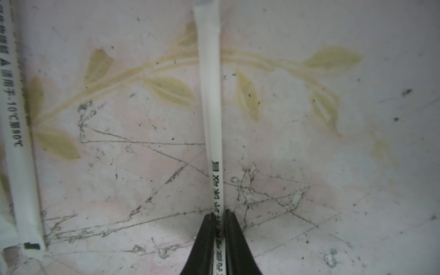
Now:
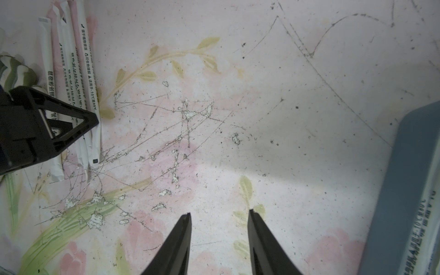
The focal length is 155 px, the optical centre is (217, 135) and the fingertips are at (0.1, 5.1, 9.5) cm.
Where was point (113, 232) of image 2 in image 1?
out of view
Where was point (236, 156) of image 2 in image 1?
out of view
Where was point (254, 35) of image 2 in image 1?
[435, 81]
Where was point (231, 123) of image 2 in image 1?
[330, 232]
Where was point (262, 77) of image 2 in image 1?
[416, 169]
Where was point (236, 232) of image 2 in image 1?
out of view
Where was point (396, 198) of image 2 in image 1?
out of view
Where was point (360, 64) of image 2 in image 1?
out of view
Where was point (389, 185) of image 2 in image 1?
out of view
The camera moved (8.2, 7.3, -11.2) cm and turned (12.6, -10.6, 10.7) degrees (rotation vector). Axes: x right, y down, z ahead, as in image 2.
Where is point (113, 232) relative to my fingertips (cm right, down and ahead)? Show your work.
In image 1: out of view, so can't triangulate
Depth by eye: about 21.0 cm
Right of the camera: about -14.2 cm
Down from the camera: about 12.3 cm
From the fingertips = (right, down, depth) - fingertips = (-14.2, 12.3, 21.0) - (0.1, 5.1, 9.5) = (-14.3, 7.2, 11.5) cm
Between the fingers? no
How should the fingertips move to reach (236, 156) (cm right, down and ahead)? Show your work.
In image 1: out of view, so can't triangulate
Depth by eye: about 17.8 cm
Right of the camera: about 2.2 cm
Down from the camera: about 2.2 cm
From the fingertips = (right, down, depth) - fingertips = (2.2, 2.2, 17.8) - (0.1, 5.1, 9.5) = (2.1, -2.9, 8.3) cm
Between the fingers? no
